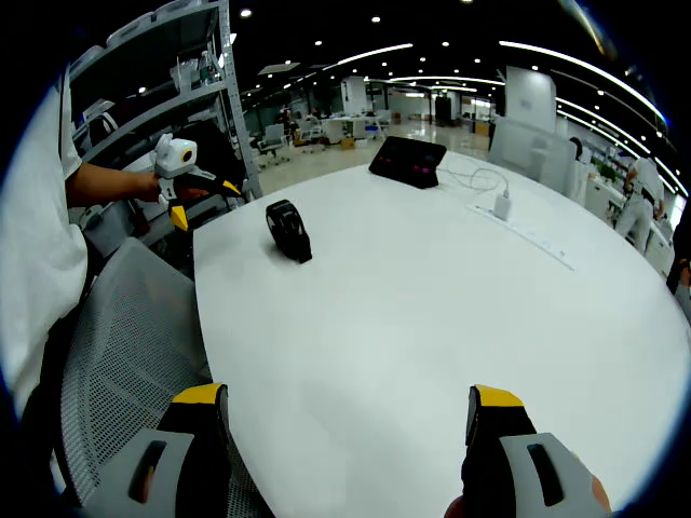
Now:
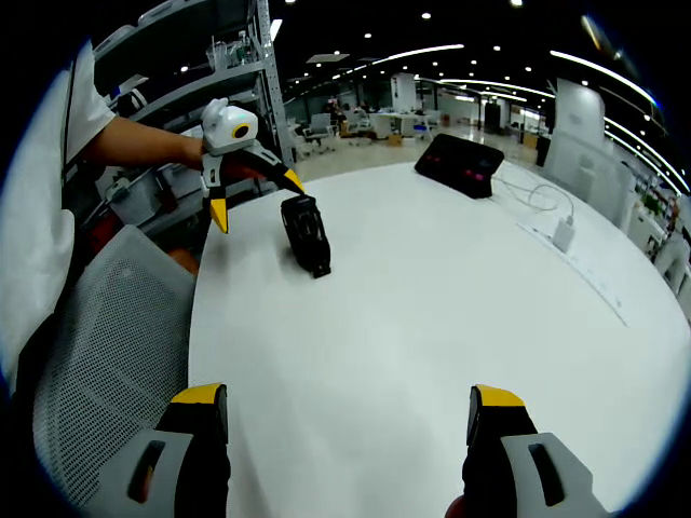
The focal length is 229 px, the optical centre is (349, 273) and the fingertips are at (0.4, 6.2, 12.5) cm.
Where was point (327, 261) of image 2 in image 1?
[309, 250]
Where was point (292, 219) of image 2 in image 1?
[278, 218]
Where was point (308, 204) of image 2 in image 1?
[289, 206]
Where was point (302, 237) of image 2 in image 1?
[288, 232]
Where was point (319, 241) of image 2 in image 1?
[300, 235]
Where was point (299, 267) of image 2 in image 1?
[285, 257]
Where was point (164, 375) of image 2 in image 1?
[181, 370]
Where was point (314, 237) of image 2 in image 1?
[297, 232]
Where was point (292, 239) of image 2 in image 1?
[276, 236]
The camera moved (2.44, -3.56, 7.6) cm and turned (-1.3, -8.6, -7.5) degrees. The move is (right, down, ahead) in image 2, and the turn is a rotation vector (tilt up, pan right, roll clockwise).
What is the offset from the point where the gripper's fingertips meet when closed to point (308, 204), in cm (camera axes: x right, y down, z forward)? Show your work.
In image 1: (289, 206)
Lens distortion: too large to triangulate
Depth: about 29.1 cm
Right of the camera: about -5.4 cm
Down from the camera: about -9.1 cm
Offset = (right, down, depth) - fingertips = (-5.4, -9.1, 29.1) - (0.4, 6.2, 12.5) = (-5.8, -15.3, 16.6) cm
Between the fingers? no
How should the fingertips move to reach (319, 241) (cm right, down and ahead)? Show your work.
In image 1: (300, 235)
Lens distortion: small
Corrected for the turn = (300, 235) rotated by (1.3, 8.6, 7.5) degrees = (340, 227)
Parallax in x = 340 - 319 = 21 px
Pixels from centre = 340 - 349 = -9 px
Depth = (focal length * move right - pixels from centre * move ahead) / parallax = (229 * 2.44 - (-9) * 7.6) / 21 = (558.76 - (-68.4)) / 21 = 627.16 / 21 = 29.9 cm
Right of the camera = (x - centre x) * depth / focal length = (319 - 349) * 29.9 / 229 = -3.9 cm
Down from the camera = (y - centre y) * depth / focal length = (241 - 273) * 29.9 / 229 = -4.2 cm
Offset = (right, down, depth) - fingertips = (-3.9, -4.2, 29.9) - (0.4, 6.2, 12.5) = (-4.3, -10.4, 17.4) cm
Between the fingers? no
